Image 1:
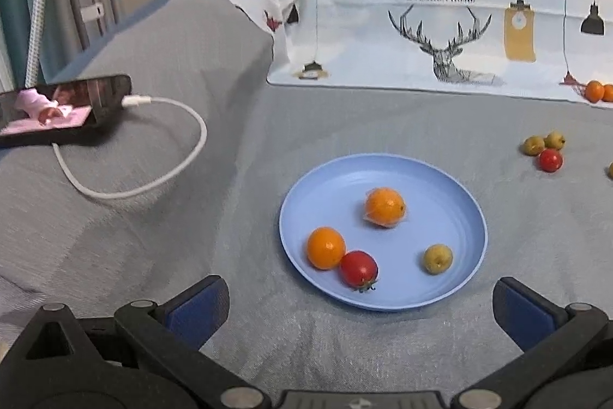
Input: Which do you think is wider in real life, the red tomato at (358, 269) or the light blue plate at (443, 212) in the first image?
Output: The light blue plate.
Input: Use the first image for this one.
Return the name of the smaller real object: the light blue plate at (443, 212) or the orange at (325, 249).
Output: The orange.
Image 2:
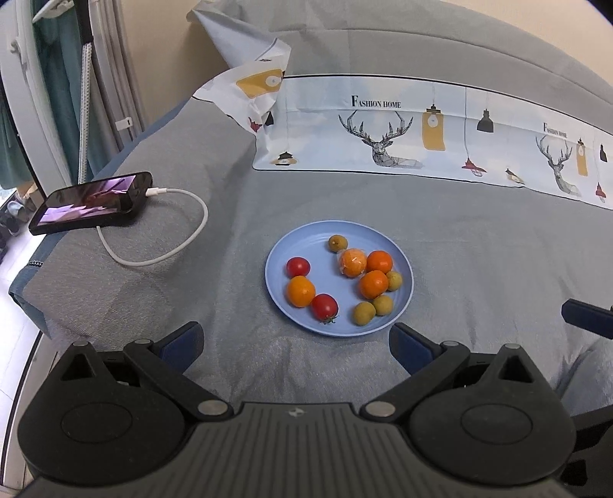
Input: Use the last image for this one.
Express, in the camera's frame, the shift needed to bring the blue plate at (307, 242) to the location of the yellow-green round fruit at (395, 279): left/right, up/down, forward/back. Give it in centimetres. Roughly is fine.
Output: Right 11 cm, down 5 cm and back 7 cm.
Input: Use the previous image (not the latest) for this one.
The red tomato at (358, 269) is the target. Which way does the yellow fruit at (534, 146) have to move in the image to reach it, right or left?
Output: Left.
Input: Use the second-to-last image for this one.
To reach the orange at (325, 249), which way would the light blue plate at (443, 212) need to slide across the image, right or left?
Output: Left.
